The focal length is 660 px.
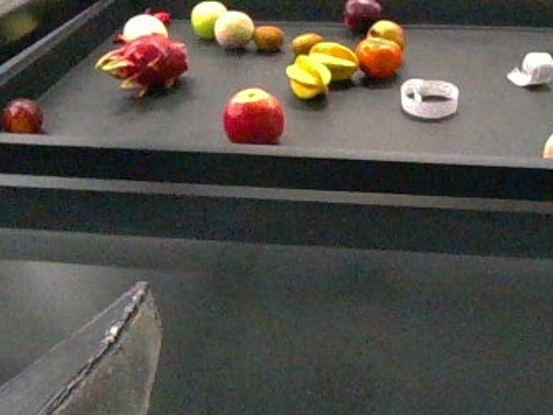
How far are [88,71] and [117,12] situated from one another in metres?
0.224

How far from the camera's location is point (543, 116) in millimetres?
1039

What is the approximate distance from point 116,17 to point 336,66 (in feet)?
1.788

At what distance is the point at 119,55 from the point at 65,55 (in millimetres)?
176

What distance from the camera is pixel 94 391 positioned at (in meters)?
0.086

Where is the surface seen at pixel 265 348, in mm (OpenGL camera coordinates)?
(-9, -143, -693)

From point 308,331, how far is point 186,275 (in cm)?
17.4

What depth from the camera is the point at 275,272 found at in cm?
78.4

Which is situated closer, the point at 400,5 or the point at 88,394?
the point at 88,394

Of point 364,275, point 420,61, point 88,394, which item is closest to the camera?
point 88,394

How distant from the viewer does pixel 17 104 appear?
1060 mm

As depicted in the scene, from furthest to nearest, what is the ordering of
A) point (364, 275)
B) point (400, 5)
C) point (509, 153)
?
1. point (400, 5)
2. point (509, 153)
3. point (364, 275)

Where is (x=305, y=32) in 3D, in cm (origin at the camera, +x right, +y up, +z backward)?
(6.4, 38.6, -142.3)

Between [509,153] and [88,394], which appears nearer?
[88,394]

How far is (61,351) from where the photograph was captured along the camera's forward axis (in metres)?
0.089

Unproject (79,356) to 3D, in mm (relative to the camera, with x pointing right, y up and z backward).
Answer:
(-24, -18, -86)

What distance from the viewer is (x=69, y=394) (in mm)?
82

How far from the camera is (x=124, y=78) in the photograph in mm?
1154

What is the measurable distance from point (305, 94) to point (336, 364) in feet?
1.946

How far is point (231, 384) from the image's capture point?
2.171 ft

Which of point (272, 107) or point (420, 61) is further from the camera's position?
point (420, 61)

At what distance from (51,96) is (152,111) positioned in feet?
0.671

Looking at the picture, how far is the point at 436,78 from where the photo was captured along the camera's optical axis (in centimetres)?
118.6
